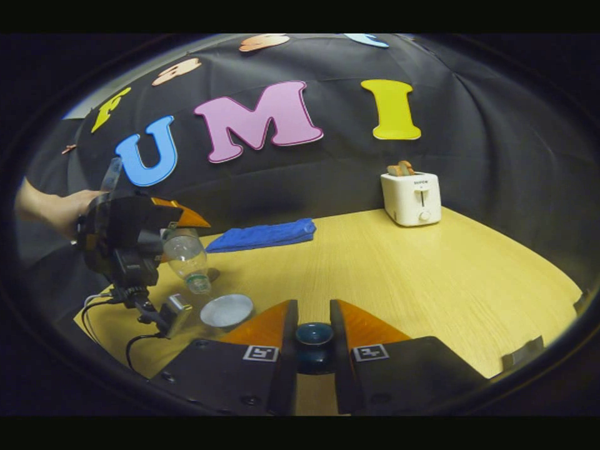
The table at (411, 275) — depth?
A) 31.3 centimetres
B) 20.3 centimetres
A) 31.3 centimetres
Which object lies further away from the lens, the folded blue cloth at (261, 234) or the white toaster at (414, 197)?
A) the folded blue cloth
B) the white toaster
A) the folded blue cloth
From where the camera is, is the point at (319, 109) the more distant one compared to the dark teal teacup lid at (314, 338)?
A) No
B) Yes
B) Yes
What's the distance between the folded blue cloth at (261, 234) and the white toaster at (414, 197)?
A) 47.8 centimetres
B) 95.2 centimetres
A) 47.8 centimetres
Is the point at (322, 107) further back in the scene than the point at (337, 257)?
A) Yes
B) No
A) Yes
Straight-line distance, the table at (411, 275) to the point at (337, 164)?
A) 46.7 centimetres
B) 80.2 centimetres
A) 46.7 centimetres
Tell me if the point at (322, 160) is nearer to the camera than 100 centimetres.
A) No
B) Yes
B) Yes
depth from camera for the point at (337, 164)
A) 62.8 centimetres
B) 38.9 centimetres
A) 62.8 centimetres
